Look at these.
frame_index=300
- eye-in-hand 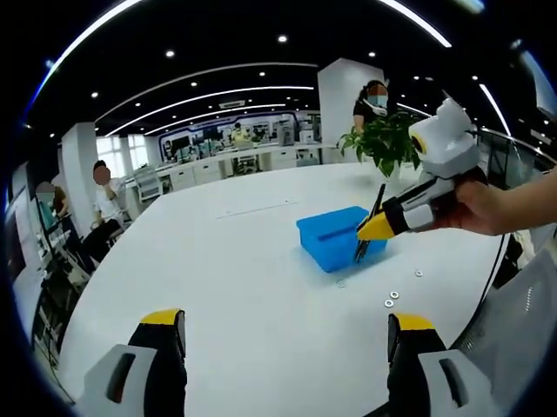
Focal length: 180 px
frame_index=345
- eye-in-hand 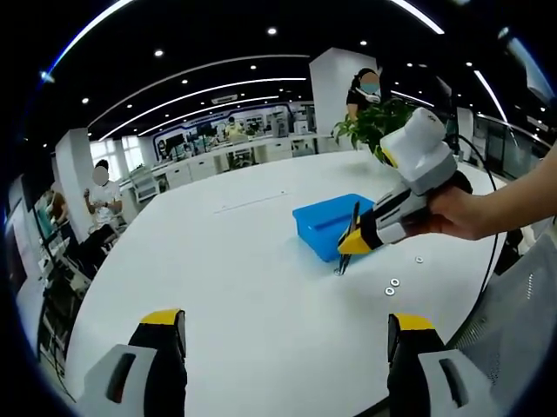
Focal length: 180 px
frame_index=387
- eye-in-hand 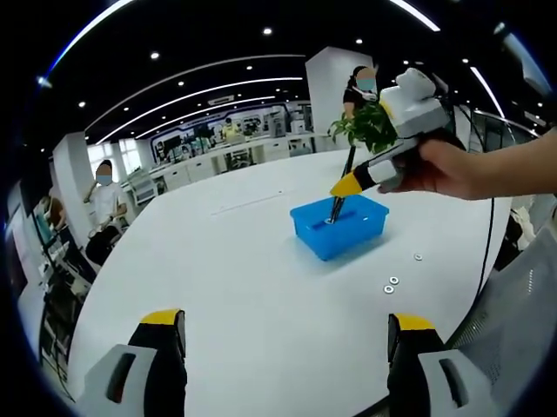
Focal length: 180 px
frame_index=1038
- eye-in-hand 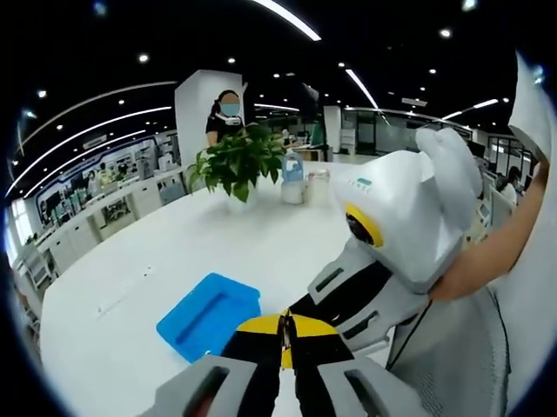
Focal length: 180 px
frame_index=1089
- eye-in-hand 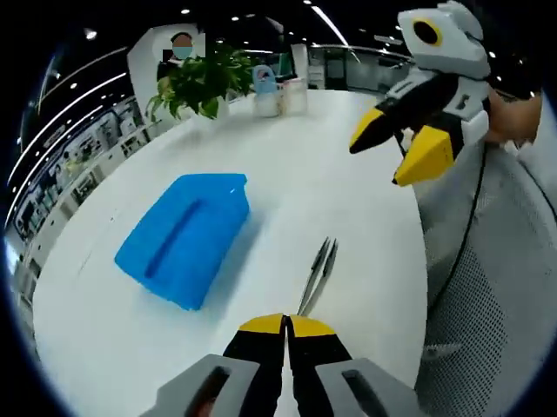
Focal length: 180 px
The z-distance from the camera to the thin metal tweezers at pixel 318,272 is 181 millimetres.
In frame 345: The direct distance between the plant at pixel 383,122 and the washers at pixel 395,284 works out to 581 millimetres.
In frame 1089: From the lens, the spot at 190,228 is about 233 millimetres away.
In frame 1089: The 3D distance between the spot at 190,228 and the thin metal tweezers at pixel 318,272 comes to 182 millimetres.
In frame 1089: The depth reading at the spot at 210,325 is 148 millimetres.
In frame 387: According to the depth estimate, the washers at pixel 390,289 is 229 millimetres from the camera.
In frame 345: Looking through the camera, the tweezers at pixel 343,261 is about 257 millimetres away.
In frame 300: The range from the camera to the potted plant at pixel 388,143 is 535 millimetres.
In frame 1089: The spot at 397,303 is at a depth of 146 millimetres.
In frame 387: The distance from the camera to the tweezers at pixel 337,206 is 253 millimetres.
